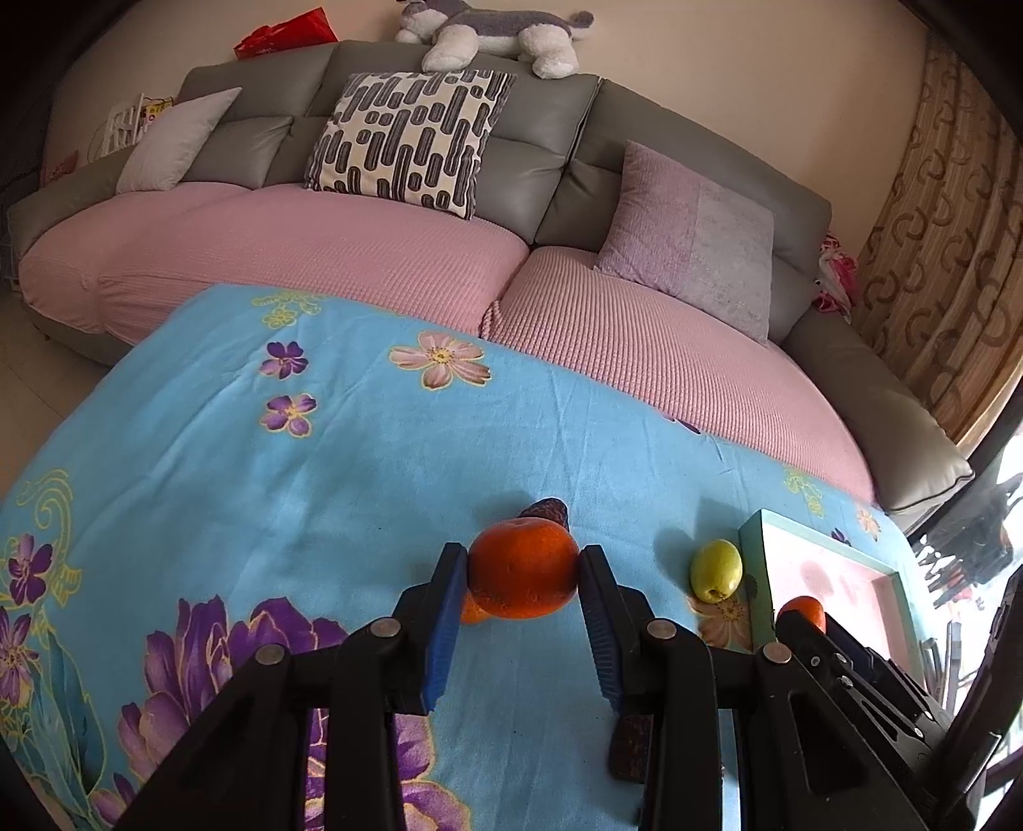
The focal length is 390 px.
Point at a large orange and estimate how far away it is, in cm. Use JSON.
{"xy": [523, 564], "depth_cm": 11.3}
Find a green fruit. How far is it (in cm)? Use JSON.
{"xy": [715, 569], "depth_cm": 23.6}
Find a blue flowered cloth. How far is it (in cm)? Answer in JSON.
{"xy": [282, 459], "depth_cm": 21.6}
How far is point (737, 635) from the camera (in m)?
0.232
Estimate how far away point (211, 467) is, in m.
0.190
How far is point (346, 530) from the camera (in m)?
0.203
